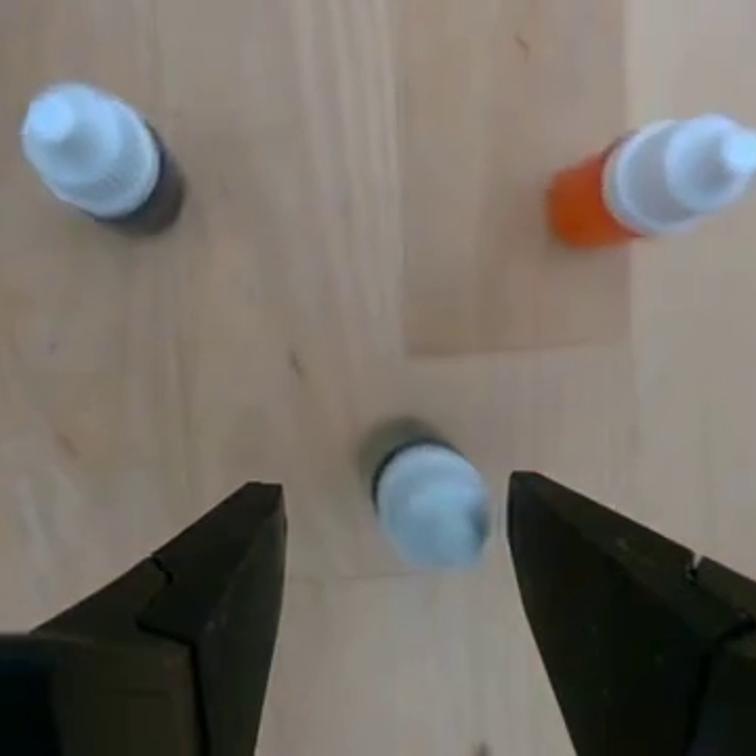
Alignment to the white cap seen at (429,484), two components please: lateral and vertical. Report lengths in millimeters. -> Roughly 5mm right and 4mm up.
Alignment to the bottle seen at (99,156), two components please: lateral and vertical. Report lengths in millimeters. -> Roughly 43mm left and 52mm up.
